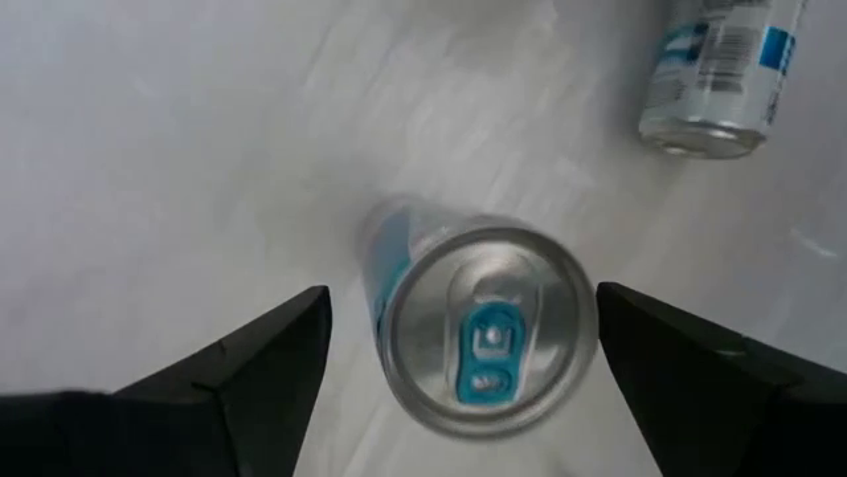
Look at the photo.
Centering the claw on the can at (731, 39) means moving it 13.0 centimetres to the right and 7.3 centimetres up.
The axial distance from the jaws to the can at (731, 39) is 11.4 centimetres.
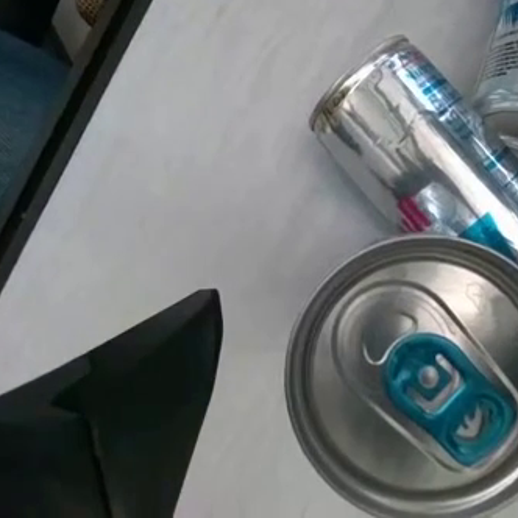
Centering the claw on the drink can at (448, 183) means moving it 3.3 centimetres to the right and 0.9 centimetres up.
The axial distance from the jaws to the drink can at (448, 183) is 8.6 centimetres.
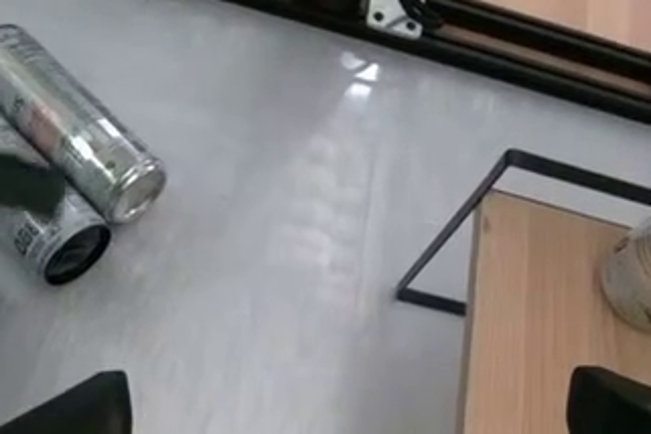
Centering the claw on the soda can at (59, 116) means moving it 16.7 centimetres to the left and 1.4 centimetres up.
The axial distance from the jaws to the soda can at (59, 116) is 36.1 centimetres.
